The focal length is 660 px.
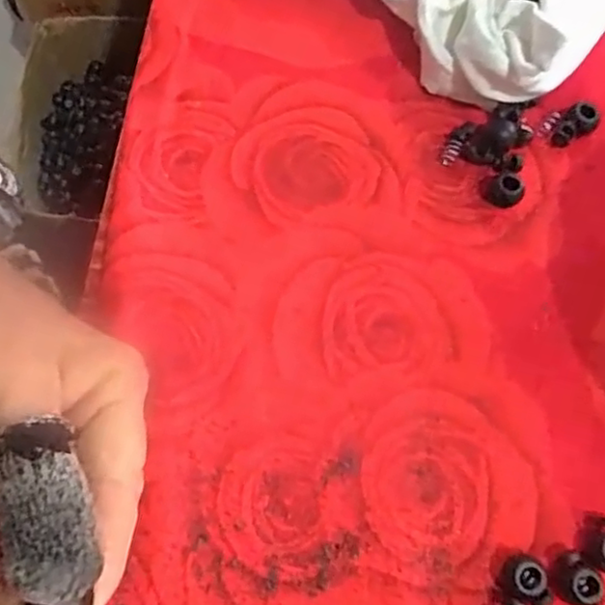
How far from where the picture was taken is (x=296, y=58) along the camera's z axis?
316 millimetres

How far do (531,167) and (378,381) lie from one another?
0.127 metres

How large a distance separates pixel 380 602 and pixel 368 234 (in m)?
0.146

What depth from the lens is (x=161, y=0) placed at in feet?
1.070

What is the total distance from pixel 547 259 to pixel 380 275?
7.8 cm

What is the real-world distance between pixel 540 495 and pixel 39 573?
7.31 inches

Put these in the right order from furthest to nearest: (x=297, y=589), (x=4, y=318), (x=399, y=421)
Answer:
(x=399, y=421) > (x=297, y=589) > (x=4, y=318)

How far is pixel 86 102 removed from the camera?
68.9cm

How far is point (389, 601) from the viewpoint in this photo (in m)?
0.240

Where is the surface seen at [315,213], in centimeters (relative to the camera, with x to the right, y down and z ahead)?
(0.6, -3.9, 29.1)

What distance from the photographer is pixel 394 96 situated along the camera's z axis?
0.313 m

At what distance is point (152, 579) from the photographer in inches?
9.25

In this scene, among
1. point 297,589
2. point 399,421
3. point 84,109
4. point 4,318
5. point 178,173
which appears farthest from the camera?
point 84,109

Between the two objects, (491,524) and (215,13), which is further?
(215,13)

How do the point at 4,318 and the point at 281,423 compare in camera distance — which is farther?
the point at 281,423

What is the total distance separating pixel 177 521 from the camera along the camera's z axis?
0.244m

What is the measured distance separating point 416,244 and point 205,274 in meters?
0.093

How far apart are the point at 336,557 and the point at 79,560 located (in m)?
0.108

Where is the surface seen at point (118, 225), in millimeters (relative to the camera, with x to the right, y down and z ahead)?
(-76, -32, 275)

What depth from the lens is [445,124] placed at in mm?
311

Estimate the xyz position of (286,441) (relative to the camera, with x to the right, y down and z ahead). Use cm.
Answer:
(-0.6, 5.4, 25.8)

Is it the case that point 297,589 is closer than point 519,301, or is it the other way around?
point 297,589

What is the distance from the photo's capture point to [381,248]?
0.287 meters
